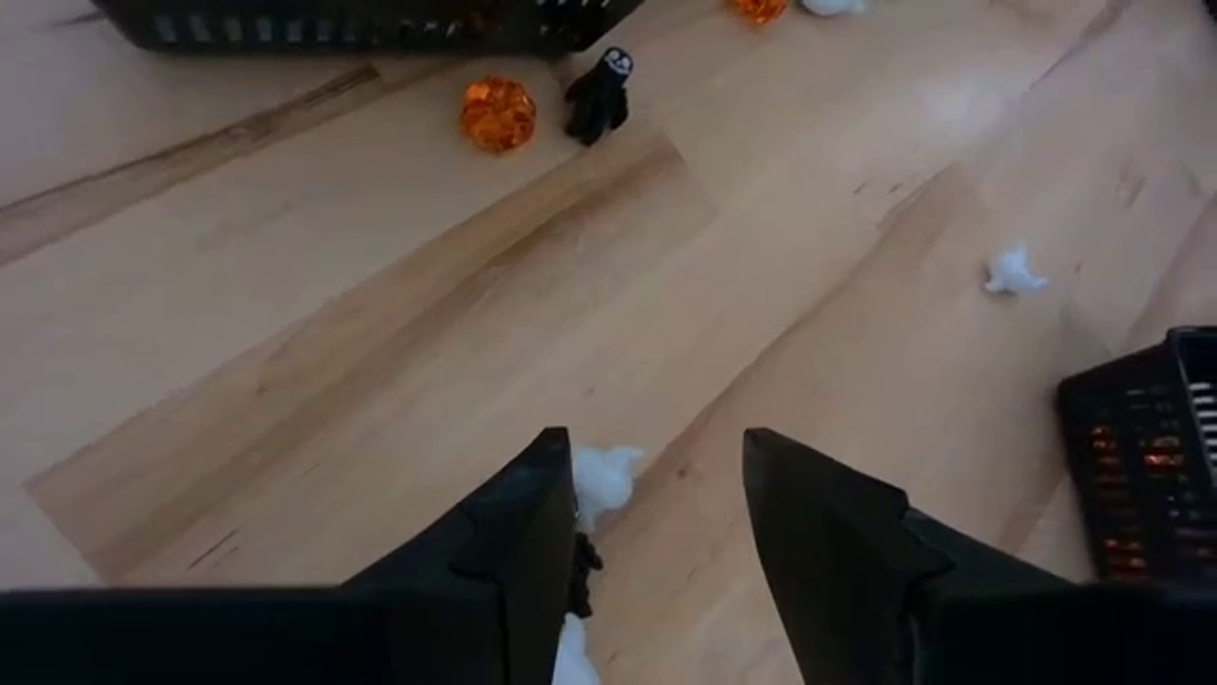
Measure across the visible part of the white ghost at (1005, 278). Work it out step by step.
True size: about 2.1 cm
Endpoints: (985, 289), (1027, 267)
Size in pixels = sqrt((1027 - 985)^2 + (289 - 267)^2) = 47 px
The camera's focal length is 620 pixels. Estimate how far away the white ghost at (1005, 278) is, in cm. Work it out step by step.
Distance = focal length * true size / size in pixels = 620 * 2.1 / 47 = 27.7 cm
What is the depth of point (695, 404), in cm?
20.3
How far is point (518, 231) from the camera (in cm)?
19.0
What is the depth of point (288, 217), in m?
0.163
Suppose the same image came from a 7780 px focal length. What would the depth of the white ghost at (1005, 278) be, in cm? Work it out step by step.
Distance = focal length * true size / size in pixels = 7780 * 2.1 / 47 = 347.6 cm
